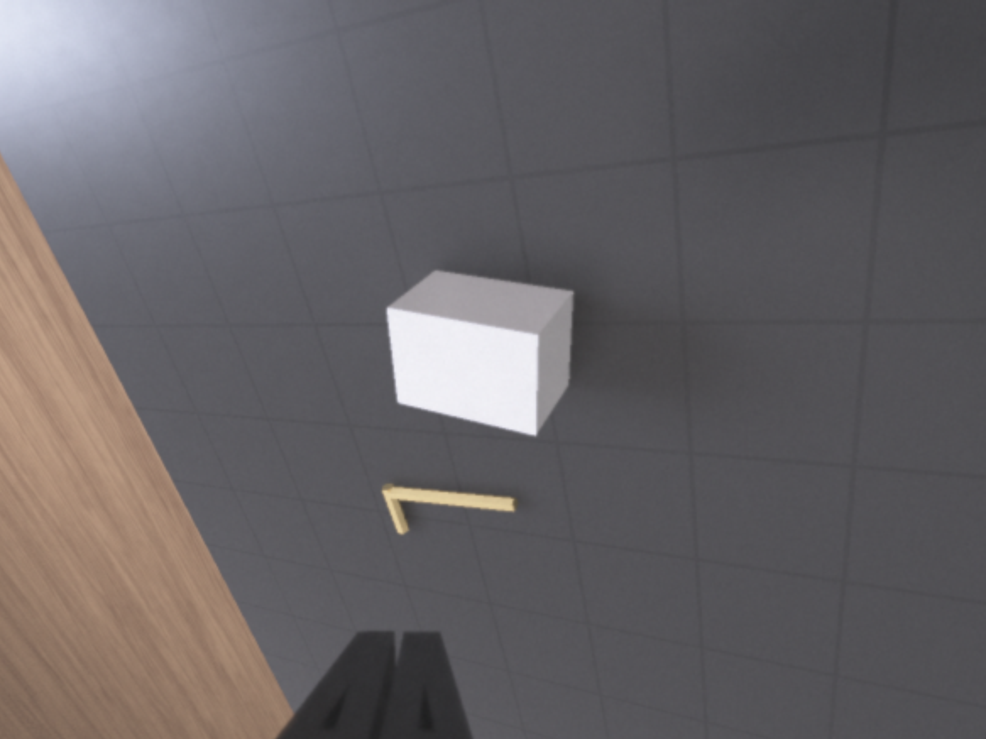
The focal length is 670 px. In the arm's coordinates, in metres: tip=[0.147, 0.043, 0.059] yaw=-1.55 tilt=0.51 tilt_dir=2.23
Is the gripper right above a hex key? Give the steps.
Hex key: at (440, 498)
Where the gripper would land: (631, 291)
Error right in the picture ≈ -0.054 m
Error up in the picture ≈ -0.086 m
Picture right, in the arm's axes = (cos(yaw), sin(yaw)) = (cos(-1.55), sin(-1.55)) = (0.021, -1.000)
Picture up, in the arm's axes = (-sin(yaw), cos(yaw)) = (1.000, 0.021)
Move = error right × picture right + error up × picture up = -0.054 × (0.021, -1.000) + (-0.086) × (1.000, 0.021) = (-0.087, 0.052) m
Target = tip + move = (0.147, 0.043) + (-0.087, 0.052) = (0.060, 0.095) m
Length of the move = √((-0.087)² + 0.052²) = 0.101 m
Lined up (within 0.02 m)? 0.101 ≥ 0.02, so no
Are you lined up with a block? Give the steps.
Block: at (482, 349)
Where the gripper would land: (631, 291)
Error right in the picture ≈ -0.028 m
Error up in the picture ≈ -0.010 m
Picture right, in the arm's axes = (cos(yaw), sin(yaw)) = (cos(-1.55), sin(-1.55)) = (0.021, -1.000)
Picture up, in the arm's axes = (-sin(yaw), cos(yaw)) = (1.000, 0.021)
Move = error right × picture right + error up × picture up = -0.028 × (0.021, -1.000) + (-0.010) × (1.000, 0.021) = (-0.011, 0.028) m
Target = tip + move = (0.147, 0.043) + (-0.011, 0.028) = (0.136, 0.071) m
Length of the move = √((-0.011)² + 0.028²) = 0.030 m
Lined up (within 0.02 m)? 0.030 ≥ 0.02, so no
